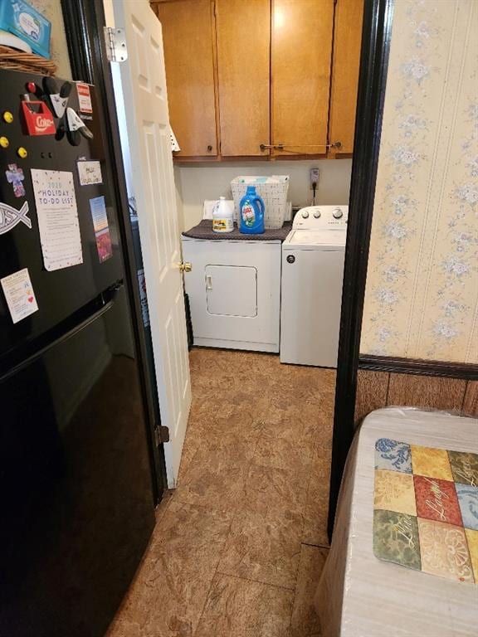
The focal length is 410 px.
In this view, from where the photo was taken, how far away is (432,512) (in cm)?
90

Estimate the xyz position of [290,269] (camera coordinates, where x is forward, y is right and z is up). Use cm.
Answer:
(269, 33, 32)

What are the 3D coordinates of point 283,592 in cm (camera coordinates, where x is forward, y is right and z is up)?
(147, 16, -98)

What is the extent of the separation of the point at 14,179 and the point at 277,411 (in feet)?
6.42

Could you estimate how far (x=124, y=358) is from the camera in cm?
134

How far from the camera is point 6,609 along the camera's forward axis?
0.89m

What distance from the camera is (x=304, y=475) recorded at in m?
1.99

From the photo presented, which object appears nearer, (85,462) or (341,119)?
(85,462)

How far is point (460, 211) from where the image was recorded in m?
1.07

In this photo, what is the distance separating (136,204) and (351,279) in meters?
0.80

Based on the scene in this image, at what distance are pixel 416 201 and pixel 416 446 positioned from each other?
2.12 feet

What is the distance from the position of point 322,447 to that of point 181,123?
2.36 metres

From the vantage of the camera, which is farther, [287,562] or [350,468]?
[287,562]

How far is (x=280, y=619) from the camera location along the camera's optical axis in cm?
139

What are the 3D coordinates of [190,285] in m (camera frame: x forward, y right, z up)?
(3.06, -0.36, 0.24)

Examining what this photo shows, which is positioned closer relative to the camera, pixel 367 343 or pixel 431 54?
pixel 431 54

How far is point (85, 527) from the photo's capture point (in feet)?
3.79

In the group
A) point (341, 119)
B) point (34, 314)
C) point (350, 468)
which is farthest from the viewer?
point (341, 119)

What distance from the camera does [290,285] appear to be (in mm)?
2738

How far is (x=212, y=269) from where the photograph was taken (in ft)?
9.70

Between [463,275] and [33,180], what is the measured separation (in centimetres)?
110

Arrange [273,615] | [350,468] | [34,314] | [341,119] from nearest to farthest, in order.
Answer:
[34,314], [350,468], [273,615], [341,119]

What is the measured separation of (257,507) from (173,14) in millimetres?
2981
